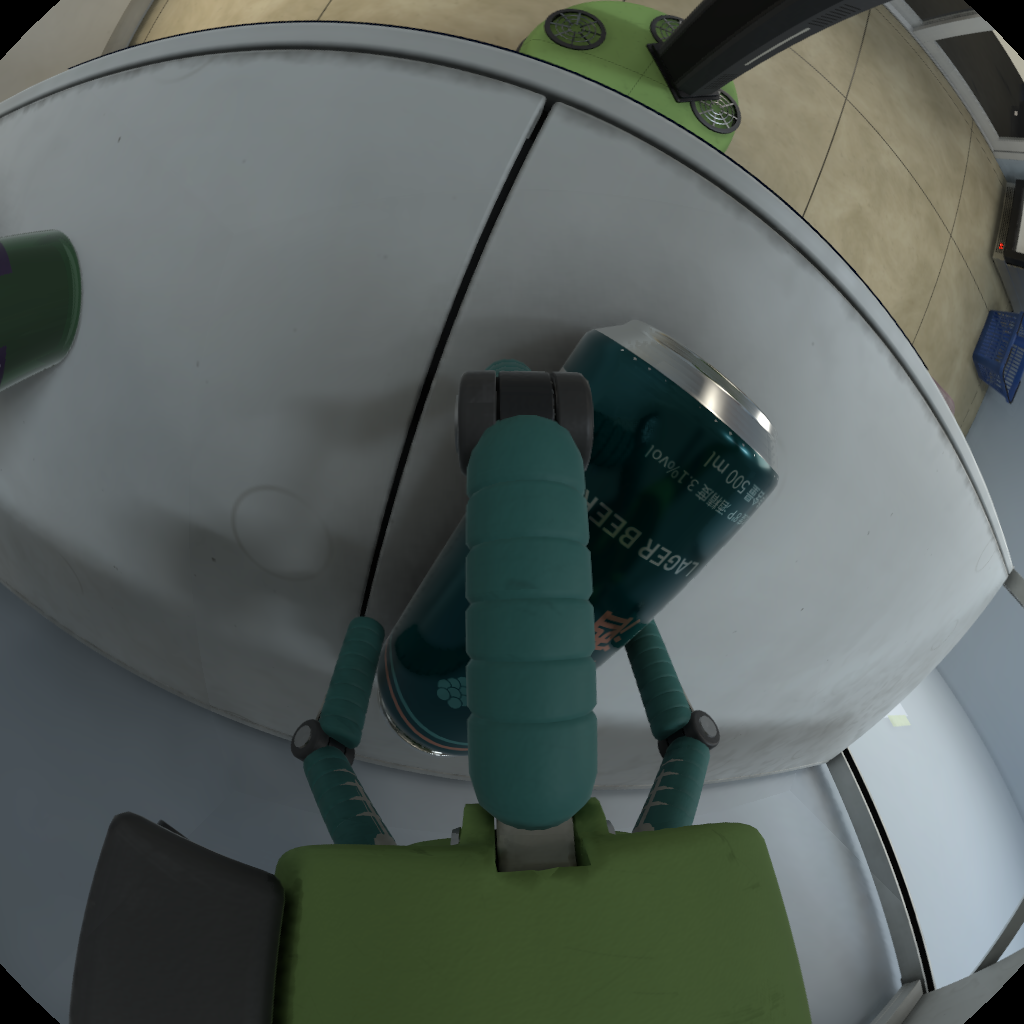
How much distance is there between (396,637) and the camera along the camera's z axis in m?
0.138

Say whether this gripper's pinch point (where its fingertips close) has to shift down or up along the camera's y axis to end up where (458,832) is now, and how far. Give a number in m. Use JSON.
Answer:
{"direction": "down", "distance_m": 0.019}

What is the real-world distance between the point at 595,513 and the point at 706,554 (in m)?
0.031

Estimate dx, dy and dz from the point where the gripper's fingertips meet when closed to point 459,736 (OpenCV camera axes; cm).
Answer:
(-1.6, 6.0, -0.3)

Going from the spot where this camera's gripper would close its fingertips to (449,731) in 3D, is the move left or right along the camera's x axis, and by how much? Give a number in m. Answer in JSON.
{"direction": "left", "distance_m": 0.019}

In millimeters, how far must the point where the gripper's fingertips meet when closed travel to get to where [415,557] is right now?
52

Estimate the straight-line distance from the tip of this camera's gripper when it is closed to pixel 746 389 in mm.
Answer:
111

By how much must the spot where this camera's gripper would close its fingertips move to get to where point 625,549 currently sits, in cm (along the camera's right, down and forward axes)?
(2.7, -0.9, -4.3)

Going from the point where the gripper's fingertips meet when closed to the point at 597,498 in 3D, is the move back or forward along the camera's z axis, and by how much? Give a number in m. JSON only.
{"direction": "back", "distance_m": 0.044}

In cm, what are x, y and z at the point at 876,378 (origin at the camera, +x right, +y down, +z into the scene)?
(16.6, -6.1, 12.8)

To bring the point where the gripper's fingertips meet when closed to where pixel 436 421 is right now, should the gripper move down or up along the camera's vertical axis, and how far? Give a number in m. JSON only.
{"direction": "up", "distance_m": 0.048}

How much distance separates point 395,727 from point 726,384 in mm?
163

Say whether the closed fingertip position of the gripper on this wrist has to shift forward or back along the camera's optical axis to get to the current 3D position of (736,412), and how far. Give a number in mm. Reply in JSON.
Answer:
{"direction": "back", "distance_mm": 55}

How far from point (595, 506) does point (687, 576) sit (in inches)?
1.28

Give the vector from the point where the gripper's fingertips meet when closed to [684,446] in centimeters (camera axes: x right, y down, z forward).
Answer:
(3.7, -3.0, -5.4)

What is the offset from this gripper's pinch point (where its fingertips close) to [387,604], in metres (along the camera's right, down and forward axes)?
(-0.055, 0.025, 0.050)

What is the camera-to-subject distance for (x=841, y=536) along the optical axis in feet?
0.575

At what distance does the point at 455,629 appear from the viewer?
0.112 metres

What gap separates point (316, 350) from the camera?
0.392ft

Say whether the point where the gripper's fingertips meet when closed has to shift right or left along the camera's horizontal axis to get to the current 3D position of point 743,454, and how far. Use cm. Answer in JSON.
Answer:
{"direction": "right", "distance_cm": 5.0}
